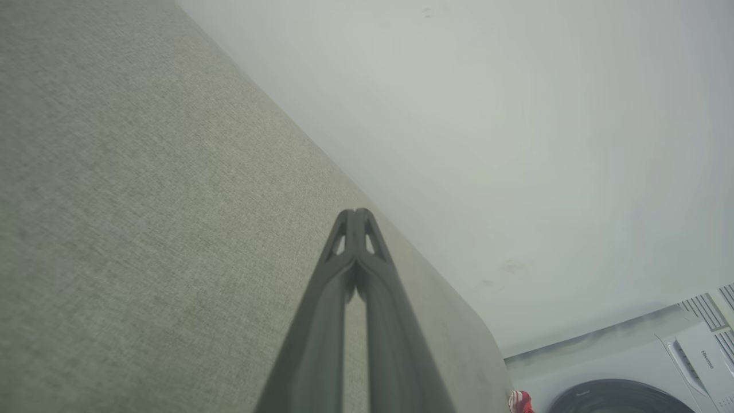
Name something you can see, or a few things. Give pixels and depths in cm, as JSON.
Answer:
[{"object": "white washing machine", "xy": [643, 355], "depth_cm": 89.1}, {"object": "grey fabric-covered bench", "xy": [115, 201], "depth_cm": 15.7}]

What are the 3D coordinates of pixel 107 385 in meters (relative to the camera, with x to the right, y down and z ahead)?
(-0.116, 0.085, 0.118)

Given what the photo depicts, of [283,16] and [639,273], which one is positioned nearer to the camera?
[283,16]

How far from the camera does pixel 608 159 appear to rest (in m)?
0.644

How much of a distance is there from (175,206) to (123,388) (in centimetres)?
10.5

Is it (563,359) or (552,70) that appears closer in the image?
(552,70)

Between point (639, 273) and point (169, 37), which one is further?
point (639, 273)

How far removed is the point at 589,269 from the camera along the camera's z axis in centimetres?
83.2

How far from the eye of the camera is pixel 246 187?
24.6 cm

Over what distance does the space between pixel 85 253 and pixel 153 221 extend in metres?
0.039

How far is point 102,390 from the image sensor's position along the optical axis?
0.116 meters

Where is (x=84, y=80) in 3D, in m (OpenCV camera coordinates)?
(-0.189, -0.079, 0.178)

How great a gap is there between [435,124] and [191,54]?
0.462 m

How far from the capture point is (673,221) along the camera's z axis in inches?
28.60

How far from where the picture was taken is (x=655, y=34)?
19.92 inches

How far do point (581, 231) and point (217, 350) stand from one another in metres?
0.906

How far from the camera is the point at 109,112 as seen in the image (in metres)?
0.182

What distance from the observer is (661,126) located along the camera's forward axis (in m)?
0.598
